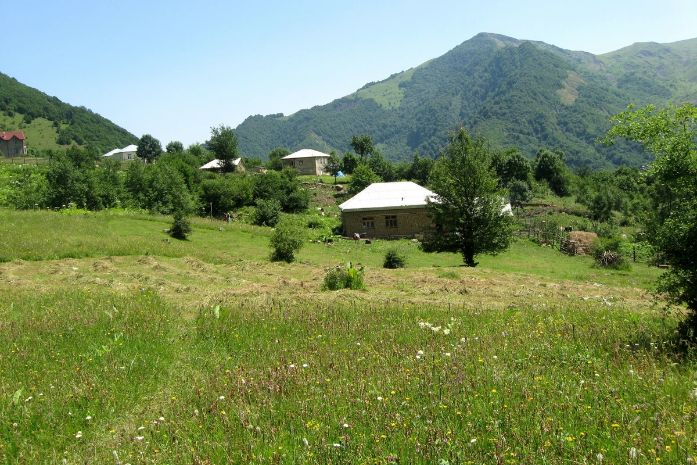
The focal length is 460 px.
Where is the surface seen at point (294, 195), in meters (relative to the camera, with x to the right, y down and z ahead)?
(-6.32, -4.36, 53.28)

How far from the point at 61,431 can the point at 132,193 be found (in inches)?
2005

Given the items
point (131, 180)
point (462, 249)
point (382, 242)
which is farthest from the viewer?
point (131, 180)

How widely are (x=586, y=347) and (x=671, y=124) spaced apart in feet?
14.9

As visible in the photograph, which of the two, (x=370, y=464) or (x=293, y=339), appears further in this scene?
(x=293, y=339)

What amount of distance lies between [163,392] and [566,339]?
221 inches

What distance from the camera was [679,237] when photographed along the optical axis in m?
6.75

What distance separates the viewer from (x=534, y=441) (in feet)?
12.5

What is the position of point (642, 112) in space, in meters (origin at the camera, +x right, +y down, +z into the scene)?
(5.42, -2.22, 8.45)

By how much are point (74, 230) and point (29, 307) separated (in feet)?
65.4

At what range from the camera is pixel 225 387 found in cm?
546

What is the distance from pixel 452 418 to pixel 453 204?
2235cm

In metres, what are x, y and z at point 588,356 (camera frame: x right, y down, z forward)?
(3.01, 1.55, 5.73)

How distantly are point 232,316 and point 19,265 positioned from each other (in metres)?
13.9

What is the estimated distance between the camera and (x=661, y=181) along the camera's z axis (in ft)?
25.4

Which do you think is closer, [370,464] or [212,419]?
[370,464]

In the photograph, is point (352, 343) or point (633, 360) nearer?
point (633, 360)

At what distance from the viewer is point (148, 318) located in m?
8.95

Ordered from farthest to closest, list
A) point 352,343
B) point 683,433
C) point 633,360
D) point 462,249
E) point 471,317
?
point 462,249
point 471,317
point 352,343
point 633,360
point 683,433

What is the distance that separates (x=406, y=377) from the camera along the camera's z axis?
5.30 meters

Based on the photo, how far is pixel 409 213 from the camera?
1708 inches

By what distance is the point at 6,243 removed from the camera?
2127cm

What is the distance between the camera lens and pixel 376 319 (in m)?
8.90
